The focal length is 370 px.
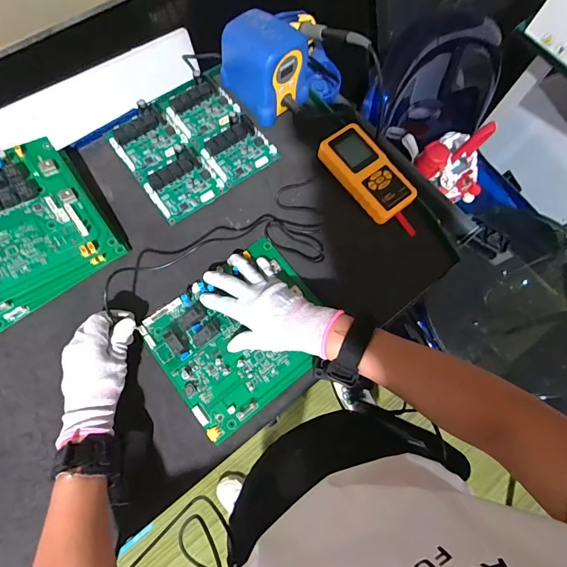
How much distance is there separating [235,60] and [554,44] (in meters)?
0.676

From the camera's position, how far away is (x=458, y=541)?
0.746ft

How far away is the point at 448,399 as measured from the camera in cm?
33.2

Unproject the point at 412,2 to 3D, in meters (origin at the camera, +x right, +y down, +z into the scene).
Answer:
(0.310, -0.678, 0.886)

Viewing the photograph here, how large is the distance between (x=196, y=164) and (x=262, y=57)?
16.2cm

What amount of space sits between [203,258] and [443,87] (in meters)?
0.535

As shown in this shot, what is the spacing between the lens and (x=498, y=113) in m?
1.062

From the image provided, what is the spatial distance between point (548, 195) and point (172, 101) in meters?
1.057

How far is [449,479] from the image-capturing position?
0.395m

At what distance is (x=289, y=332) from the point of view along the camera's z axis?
0.388 metres

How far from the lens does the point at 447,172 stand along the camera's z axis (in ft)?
2.859

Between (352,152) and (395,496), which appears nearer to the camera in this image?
(395,496)

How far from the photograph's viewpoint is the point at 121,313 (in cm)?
42.0

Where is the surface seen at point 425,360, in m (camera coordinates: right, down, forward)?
(0.135, 0.073, 0.348)

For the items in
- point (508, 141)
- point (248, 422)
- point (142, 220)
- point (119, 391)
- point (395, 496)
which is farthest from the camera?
point (508, 141)

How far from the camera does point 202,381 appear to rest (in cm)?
43.9

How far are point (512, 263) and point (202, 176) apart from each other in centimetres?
104.9

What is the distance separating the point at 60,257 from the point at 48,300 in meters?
0.060

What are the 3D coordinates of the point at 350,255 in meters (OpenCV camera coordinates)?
(0.104, -0.044, 0.569)

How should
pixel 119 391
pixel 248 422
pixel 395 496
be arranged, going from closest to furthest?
1. pixel 395 496
2. pixel 119 391
3. pixel 248 422

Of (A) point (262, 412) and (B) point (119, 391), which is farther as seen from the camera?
(A) point (262, 412)

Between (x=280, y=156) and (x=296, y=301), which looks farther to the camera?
(x=280, y=156)

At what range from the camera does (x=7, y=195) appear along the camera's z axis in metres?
0.425
